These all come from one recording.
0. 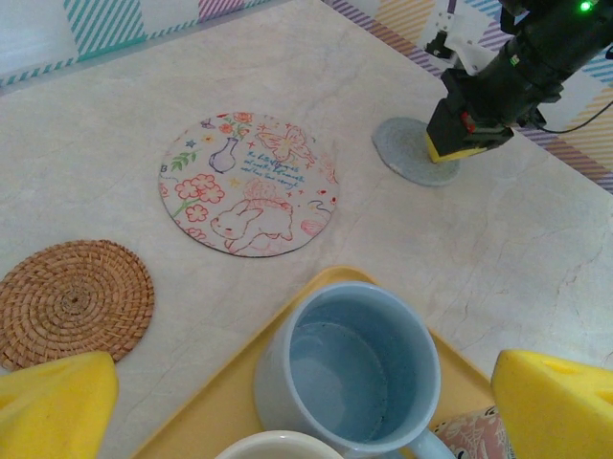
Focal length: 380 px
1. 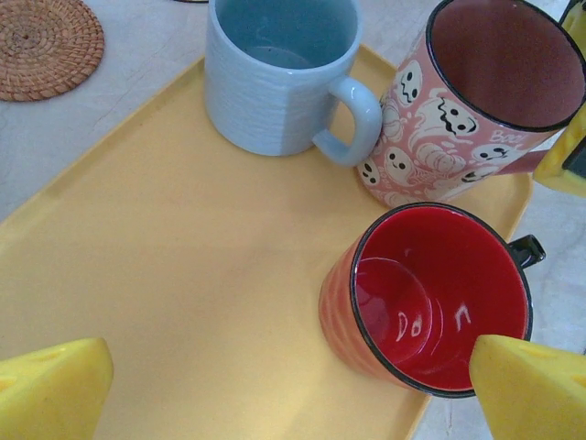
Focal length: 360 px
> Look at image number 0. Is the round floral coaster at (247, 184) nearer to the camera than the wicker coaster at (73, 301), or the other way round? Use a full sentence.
Checking the wicker coaster at (73, 301) against the round floral coaster at (247, 184), the one with less depth is the wicker coaster.
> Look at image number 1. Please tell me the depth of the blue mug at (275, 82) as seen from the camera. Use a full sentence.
The blue mug at (275, 82) is at a depth of 19.6cm.
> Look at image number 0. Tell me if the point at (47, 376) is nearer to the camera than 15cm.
yes
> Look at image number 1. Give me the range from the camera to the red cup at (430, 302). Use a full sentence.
Seen from the camera, the red cup at (430, 302) lies at a depth of 23.6cm.
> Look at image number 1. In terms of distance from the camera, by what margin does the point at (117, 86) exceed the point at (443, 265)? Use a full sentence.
Relative to the camera, the point at (117, 86) is deeper than the point at (443, 265) by 5.8cm.
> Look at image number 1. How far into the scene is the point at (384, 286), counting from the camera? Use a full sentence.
The photo places the point at (384, 286) at a depth of 23.8cm.
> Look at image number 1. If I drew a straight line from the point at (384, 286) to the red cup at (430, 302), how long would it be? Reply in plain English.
Straight-line distance, the point at (384, 286) to the red cup at (430, 302): 3.2cm.
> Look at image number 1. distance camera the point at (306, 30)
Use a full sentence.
The distance between the lens and the point at (306, 30) is 26.2cm.
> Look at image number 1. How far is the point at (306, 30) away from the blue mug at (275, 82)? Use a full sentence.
The distance of the point at (306, 30) from the blue mug at (275, 82) is about 9.4cm.
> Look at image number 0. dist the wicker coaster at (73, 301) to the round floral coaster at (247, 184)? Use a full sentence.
The wicker coaster at (73, 301) and the round floral coaster at (247, 184) are 17.7cm apart.
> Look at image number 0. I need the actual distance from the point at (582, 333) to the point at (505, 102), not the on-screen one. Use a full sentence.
The real-world distance between the point at (582, 333) and the point at (505, 102) is approximately 22.8cm.
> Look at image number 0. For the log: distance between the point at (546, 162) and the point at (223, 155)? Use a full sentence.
Between the point at (546, 162) and the point at (223, 155), the distance is 41.8cm.
